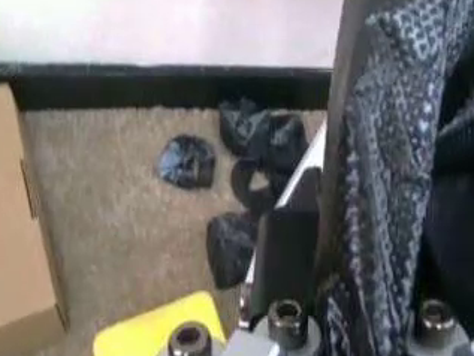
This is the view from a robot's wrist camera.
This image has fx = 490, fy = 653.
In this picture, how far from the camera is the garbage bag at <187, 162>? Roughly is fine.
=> 55 centimeters
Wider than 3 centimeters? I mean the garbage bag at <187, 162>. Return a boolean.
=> true
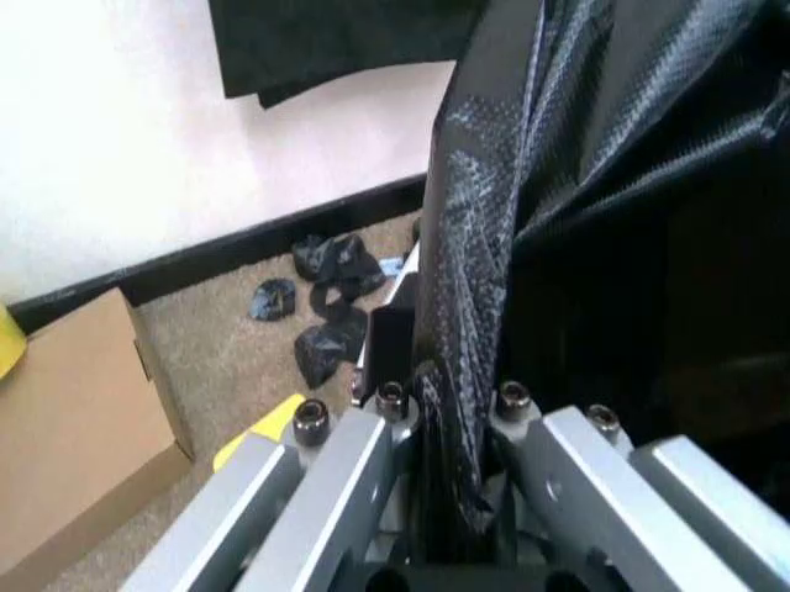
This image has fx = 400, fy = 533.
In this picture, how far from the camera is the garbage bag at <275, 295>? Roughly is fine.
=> 56 centimeters
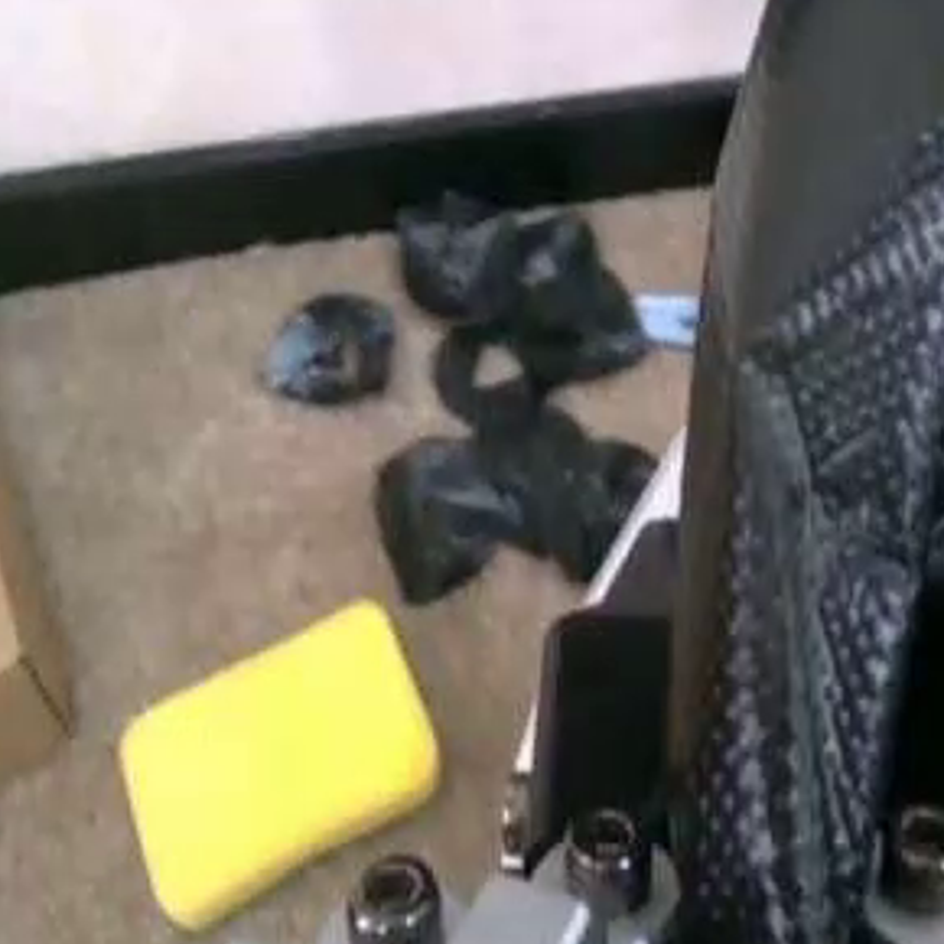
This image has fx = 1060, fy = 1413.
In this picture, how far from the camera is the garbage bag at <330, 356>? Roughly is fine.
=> 53 centimeters
